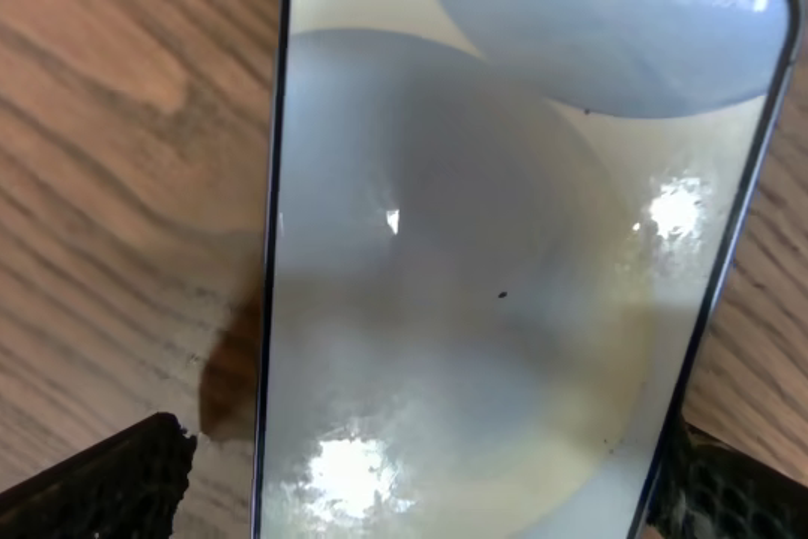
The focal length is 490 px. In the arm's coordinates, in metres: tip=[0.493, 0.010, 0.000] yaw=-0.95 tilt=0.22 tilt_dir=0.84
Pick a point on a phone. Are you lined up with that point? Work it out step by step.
Phone: at (519, 141)
Spot straight below the gripper: (418, 442)
Error right in the image ~ 0.016 m
Error up in the image ~ 0.057 m
Image right, in the arm's axes = (cos(yaw), sin(yaw)) = (cos(-0.95), sin(-0.95)) = (0.582, -0.813)
Image up, in the arm's axes = (-sin(yaw), cos(yaw)) = (0.813, 0.582)
Move = error right * image right + error up * image up = 0.016 * (0.582, -0.813) + 0.057 * (0.813, 0.582) = (0.056, 0.020) m
Target = tip + move = (0.493, 0.010) + (0.056, 0.020) = (0.549, 0.030) m
Length of the move = sqrt(0.056**2 + 0.020**2) = 0.059 m
Lined up (within 0.02 m)? 0.059 >= 0.02, so no
